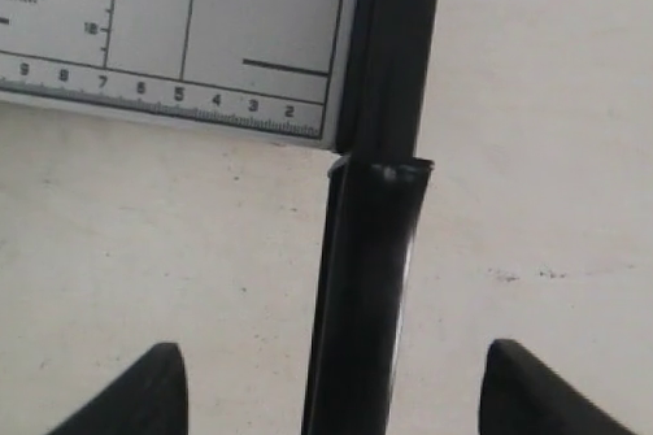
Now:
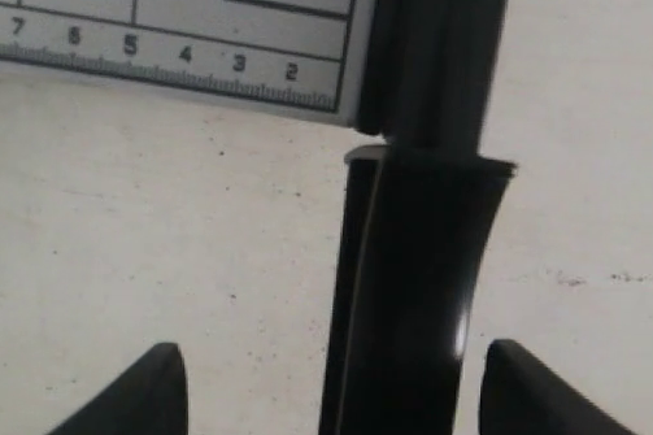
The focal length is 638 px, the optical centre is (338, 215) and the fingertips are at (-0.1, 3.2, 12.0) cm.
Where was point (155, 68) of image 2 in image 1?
[195, 109]
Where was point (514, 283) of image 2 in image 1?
[462, 280]
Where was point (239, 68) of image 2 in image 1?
[253, 109]
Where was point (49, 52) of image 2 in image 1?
[124, 99]
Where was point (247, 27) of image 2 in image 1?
[259, 82]
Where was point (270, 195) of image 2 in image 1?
[273, 210]
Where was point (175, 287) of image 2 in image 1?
[199, 282]
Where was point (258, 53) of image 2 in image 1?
[267, 99]
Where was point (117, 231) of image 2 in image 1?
[156, 238]
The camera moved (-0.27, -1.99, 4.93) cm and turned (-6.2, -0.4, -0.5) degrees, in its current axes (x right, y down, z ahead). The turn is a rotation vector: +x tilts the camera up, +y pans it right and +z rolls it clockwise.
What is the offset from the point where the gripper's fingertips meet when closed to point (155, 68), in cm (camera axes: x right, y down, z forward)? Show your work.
Same point in image 1: (195, 109)
Lens distortion: small
Corrected for the turn = (195, 109) rotated by (6.2, 0.4, 0.5) degrees = (197, 35)
Shift in x = 197 − 155 = 42 px
Pixels from centre = 197 − 338 = -141 px
Depth = (focal length × move right − pixels from centre × move ahead) / shift = (638 × (-0.27) − (-141) × 4.93) / 42 = (-172.26 − (-695.13)) / 42 = 522.87 / 42 = 12.4 cm
Right of the camera = (x − centre x) × depth / focal length = (155 − 338) × 12.4 / 638 = -3.6 cm
Down from the camera = (y − centre y) × depth / focal length = (68 − 215) × 12.4 / 638 = -2.9 cm
Offset = (right, down, depth) − fingertips = (-3.6, -2.9, 12.4) − (-0.1, 3.2, 12.0) = (-3.5, -6.1, 0.4) cm
Would the fingertips close on that exact spot? no
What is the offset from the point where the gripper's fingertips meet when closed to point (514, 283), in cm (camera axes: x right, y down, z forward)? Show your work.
Same point in image 1: (462, 280)
Lens distortion: small
Corrected for the turn = (462, 280) rotated by (6.2, 0.4, 0.5) degrees = (466, 212)
Shift in y = 212 − 283 = -71 px
Pixels from centre = 212 − 215 = -3 px
Depth = (focal length × move down − pixels from centre × move ahead) / shift = (638 × (-1.99) − (-3) × 4.93) / (-71) = (-1269.62 − (-14.79)) / (-71) = -1254.83 / (-71) = 17.7 cm
Right of the camera = (x − centre x) × depth / focal length = (514 − 338) × 17.7 / 638 = 4.9 cm
Down from the camera = (y − centre y) × depth / focal length = (283 − 215) × 17.7 / 638 = 1.9 cm
Offset = (right, down, depth) − fingertips = (4.9, 1.9, 17.7) − (-0.1, 3.2, 12.0) = (5.0, -1.3, 5.7) cm
Would the fingertips close on that exact spot? no
